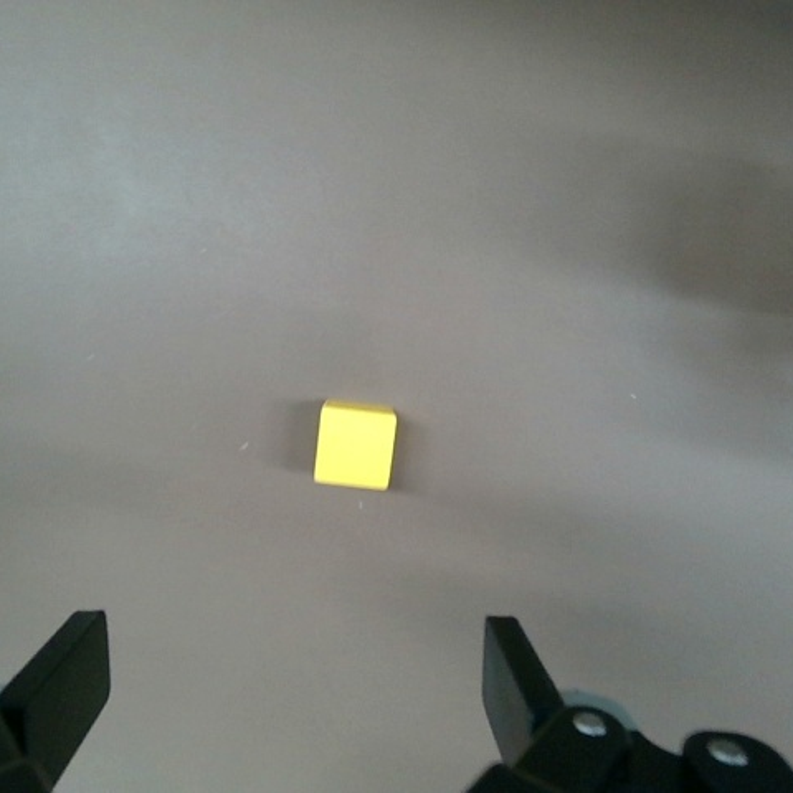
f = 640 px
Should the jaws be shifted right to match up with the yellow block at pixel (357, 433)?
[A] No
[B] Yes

B

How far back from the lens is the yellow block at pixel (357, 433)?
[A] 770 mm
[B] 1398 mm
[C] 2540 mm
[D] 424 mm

D

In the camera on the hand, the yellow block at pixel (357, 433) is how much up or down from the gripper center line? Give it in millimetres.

Up 7 mm

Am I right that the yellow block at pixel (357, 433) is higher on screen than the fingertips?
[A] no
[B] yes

B

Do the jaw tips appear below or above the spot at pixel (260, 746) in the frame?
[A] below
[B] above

B

